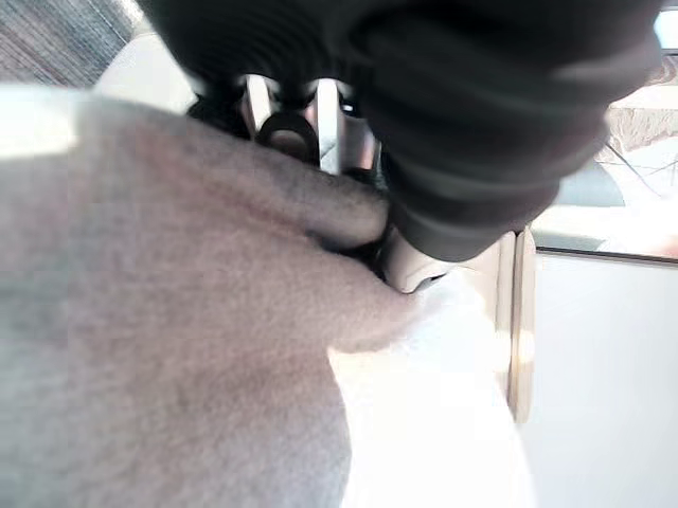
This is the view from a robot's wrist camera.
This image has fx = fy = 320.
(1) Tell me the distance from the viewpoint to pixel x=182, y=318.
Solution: approx. 77 millimeters
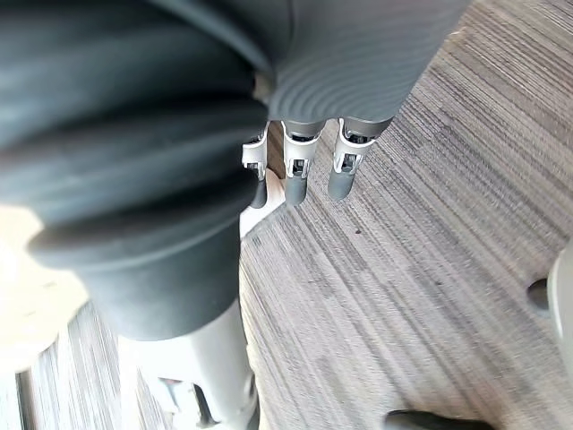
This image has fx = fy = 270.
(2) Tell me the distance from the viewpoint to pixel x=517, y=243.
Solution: approx. 450 millimeters
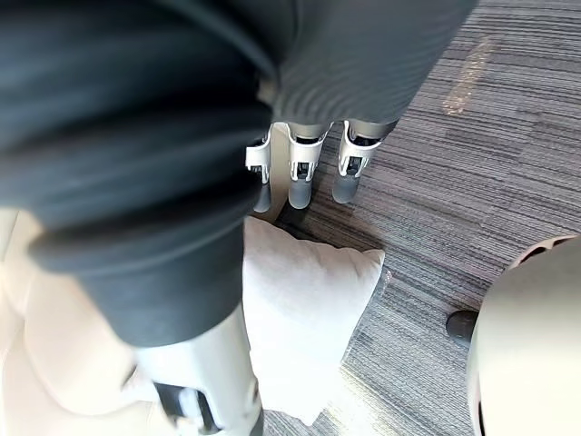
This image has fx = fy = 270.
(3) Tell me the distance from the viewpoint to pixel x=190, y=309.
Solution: approx. 62 millimeters
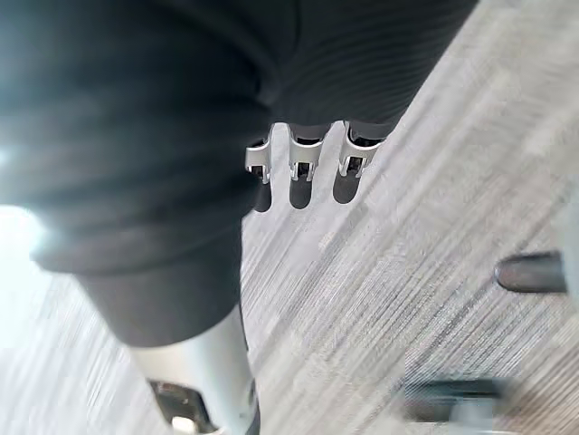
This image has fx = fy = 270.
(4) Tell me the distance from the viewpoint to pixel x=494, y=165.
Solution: approx. 489 millimeters
